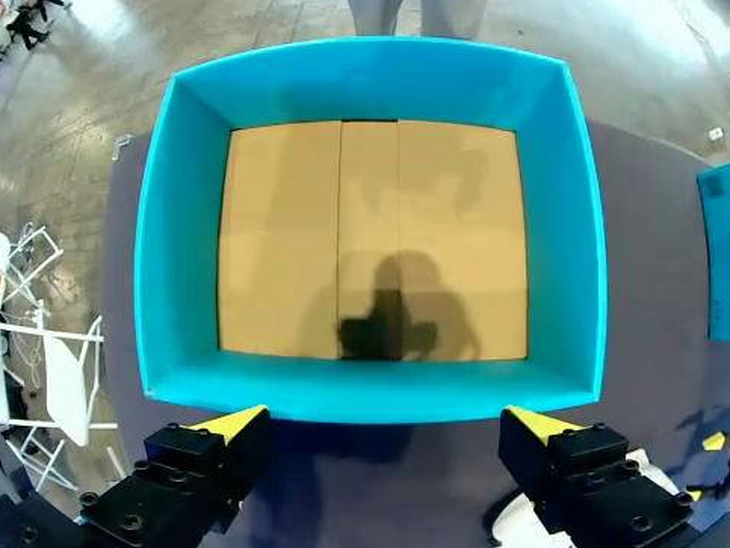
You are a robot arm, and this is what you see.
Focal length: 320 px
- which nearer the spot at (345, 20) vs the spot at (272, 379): The spot at (272, 379)
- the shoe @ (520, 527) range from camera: 27.1 cm
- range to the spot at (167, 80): 125.3 cm
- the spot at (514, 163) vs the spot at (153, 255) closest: The spot at (153, 255)
